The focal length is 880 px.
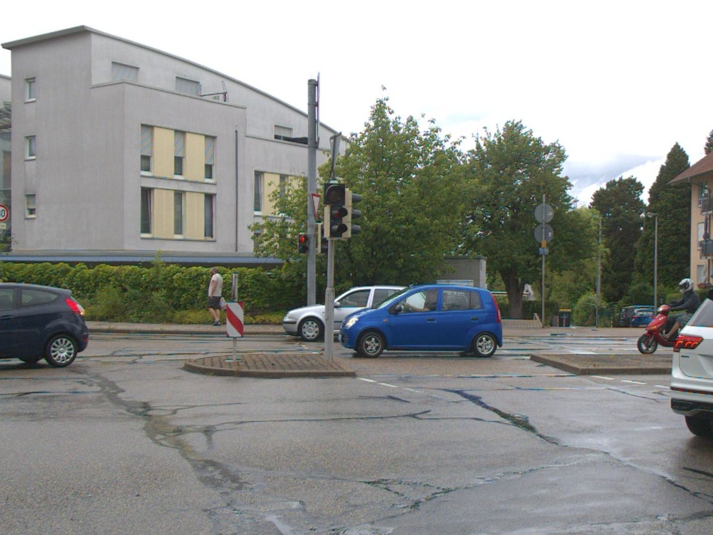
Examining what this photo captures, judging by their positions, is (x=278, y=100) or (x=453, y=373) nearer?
(x=453, y=373)

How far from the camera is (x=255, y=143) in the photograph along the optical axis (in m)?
47.3

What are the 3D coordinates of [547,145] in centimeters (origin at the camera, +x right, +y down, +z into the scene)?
(1120, -684, 5158)

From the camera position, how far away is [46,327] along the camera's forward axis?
15538mm

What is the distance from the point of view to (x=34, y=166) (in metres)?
44.5

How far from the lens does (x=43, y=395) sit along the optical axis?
12534 millimetres

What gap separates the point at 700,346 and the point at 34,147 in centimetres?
4219

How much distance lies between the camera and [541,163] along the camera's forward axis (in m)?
52.0

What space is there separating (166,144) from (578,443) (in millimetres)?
36049

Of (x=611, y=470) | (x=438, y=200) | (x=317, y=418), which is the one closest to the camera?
(x=611, y=470)

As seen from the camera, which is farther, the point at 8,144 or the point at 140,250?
the point at 8,144

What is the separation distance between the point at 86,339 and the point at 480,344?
306 inches

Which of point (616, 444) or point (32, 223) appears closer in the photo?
point (616, 444)

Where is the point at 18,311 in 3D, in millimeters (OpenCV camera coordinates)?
(-5961, 748, 15658)

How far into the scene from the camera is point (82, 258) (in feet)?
133

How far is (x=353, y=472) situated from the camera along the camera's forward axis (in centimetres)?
746

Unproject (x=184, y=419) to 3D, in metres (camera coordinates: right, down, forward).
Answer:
(-1.99, 1.68, 10.23)

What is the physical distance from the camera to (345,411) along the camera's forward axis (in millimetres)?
10835

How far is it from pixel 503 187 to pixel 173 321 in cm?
2454

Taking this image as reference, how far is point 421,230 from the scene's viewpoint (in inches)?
1115

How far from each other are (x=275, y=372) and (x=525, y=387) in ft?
13.4

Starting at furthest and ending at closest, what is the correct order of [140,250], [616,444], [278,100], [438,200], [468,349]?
[278,100]
[140,250]
[438,200]
[468,349]
[616,444]

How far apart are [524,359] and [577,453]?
9.31 meters
